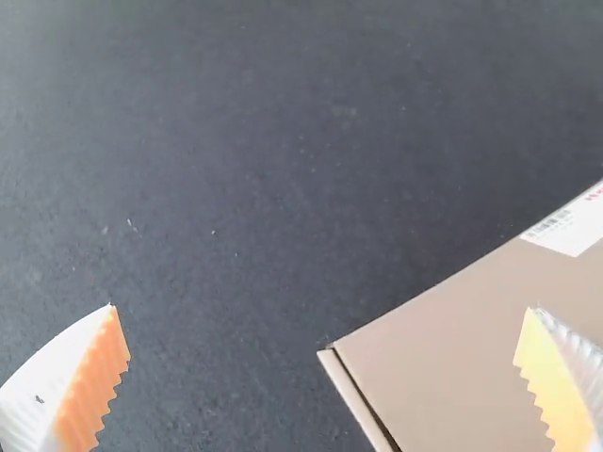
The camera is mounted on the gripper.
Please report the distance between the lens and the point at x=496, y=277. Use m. 0.209 metres
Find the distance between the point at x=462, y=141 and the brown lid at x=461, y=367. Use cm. 18.4 centimetres
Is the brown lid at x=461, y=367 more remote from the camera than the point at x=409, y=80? no
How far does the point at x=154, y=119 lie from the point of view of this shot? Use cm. 35.8 centimetres
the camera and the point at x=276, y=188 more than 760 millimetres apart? no
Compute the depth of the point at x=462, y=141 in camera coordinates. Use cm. 33.3 centimetres
